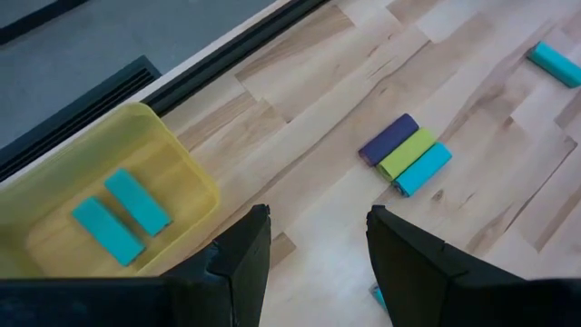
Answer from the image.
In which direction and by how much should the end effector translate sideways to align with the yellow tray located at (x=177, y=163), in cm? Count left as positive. 13.7
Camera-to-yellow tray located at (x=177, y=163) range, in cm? 32.1
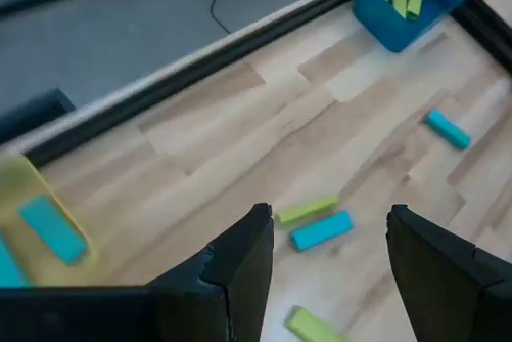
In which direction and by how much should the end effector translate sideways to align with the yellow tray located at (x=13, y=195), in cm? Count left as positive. 30.0
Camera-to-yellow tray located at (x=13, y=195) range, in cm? 32.9
